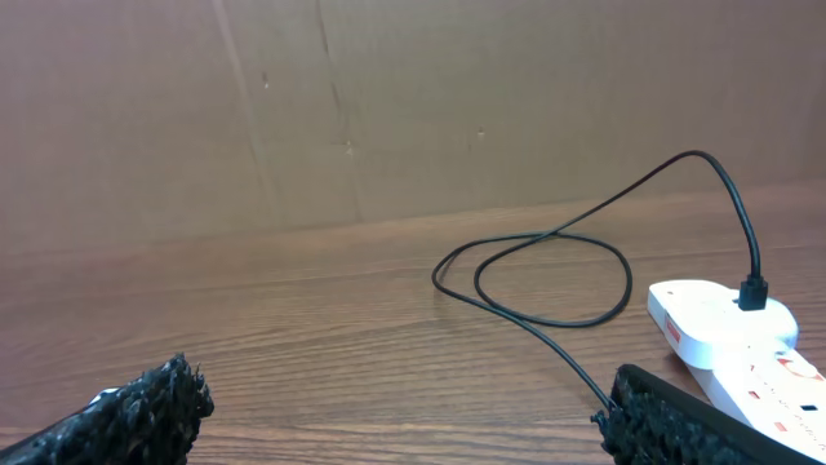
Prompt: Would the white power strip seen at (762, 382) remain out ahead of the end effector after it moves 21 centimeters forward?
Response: No.

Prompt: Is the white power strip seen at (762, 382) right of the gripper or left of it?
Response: Right.

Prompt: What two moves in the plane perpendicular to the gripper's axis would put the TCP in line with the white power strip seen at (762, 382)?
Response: 22.1 centimeters to the right / 12.5 centimeters down.

